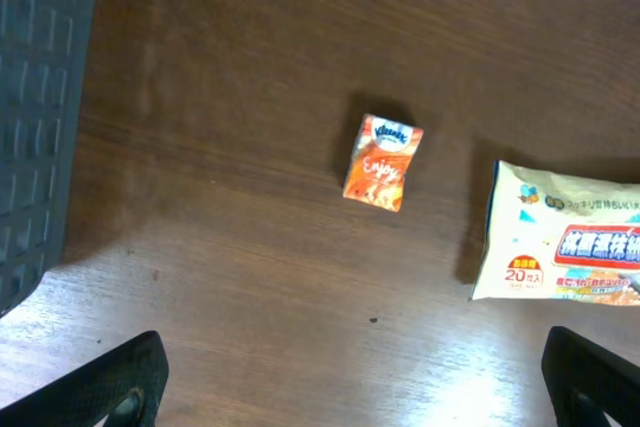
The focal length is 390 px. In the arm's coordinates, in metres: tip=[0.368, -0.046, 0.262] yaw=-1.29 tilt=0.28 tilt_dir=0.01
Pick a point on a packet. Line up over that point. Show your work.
Packet: at (592, 239)
Going straight down, the gripper lands at: (335, 196)
Offset right in the picture ≈ 0.233 m
Offset up in the picture ≈ -0.034 m
Picture right, in the arm's axes = (cos(yaw), sin(yaw)) = (cos(-1.29), sin(-1.29)) = (0.277, -0.961)
Picture up, in the arm's axes = (-sin(yaw), cos(yaw)) = (0.961, 0.277)
Move = offset right * picture right + offset up * picture up = 0.233 * (0.277, -0.961) + (-0.034) * (0.961, 0.277) = (0.032, -0.233) m
Goal = tip + move = (0.368, -0.046) + (0.032, -0.233) = (0.400, -0.279) m
Distance to move = sqrt(0.032^2 + (-0.233)^2) = 0.235 m
Lined up before the move (within 0.02 m)? 0.235 >= 0.02, so no
